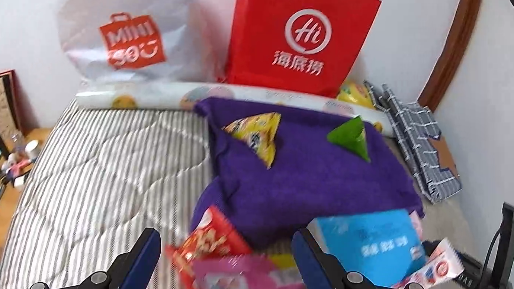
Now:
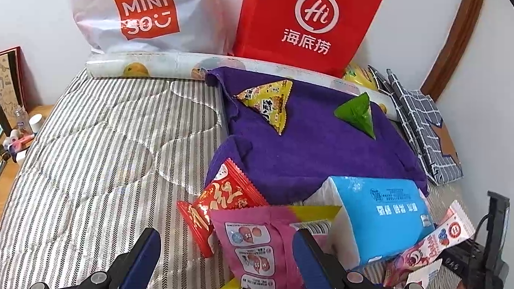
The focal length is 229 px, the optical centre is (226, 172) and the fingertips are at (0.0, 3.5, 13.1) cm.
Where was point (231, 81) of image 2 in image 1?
[220, 112]
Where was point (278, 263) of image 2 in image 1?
out of view
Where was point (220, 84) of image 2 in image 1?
[208, 118]
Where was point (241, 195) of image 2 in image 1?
[224, 242]
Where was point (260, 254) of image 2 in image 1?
out of view
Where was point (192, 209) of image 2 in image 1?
[178, 255]
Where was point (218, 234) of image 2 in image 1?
[200, 283]
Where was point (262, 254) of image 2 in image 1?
out of view
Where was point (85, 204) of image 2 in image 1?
[79, 245]
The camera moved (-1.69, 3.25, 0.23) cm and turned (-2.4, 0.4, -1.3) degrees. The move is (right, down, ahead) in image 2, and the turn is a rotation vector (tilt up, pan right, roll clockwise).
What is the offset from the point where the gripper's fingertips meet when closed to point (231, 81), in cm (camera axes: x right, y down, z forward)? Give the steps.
Match in image 1: (220, 112)
Lens distortion: too large to triangulate
Estimated depth: about 32.2 cm
Right of the camera: about 0.7 cm
Down from the camera: about -13.5 cm
From the fingertips = (right, down, depth) - fingertips = (0.7, -13.5, 32.2) - (0.0, 3.5, 13.1) = (0.7, -17.0, 19.1) cm
Between the fingers? no
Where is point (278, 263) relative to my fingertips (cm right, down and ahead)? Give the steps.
Match in image 1: out of view, so can't triangulate
Estimated depth: about 13.8 cm
Right of the camera: about 3.3 cm
Down from the camera: about 5.9 cm
From the fingertips = (right, down, depth) - fingertips = (3.3, 5.9, 13.8) - (0.0, 3.5, 13.1) = (3.3, 2.4, 0.7) cm
Between the fingers? no
